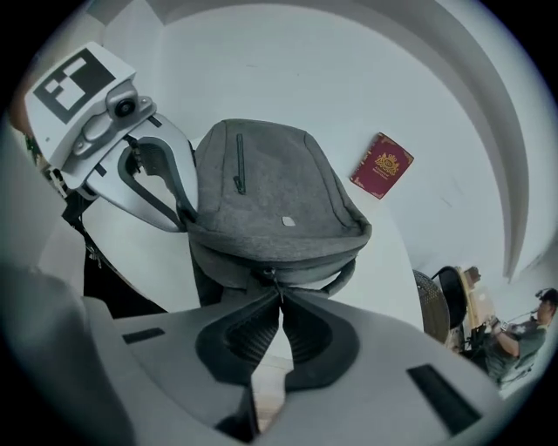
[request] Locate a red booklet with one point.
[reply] x=380, y=165
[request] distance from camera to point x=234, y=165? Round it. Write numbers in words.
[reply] eight inches
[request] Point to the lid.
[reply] not in this picture
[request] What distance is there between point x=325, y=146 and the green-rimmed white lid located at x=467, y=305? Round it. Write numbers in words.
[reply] not in the image
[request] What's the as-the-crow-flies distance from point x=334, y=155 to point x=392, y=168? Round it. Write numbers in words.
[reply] nine inches
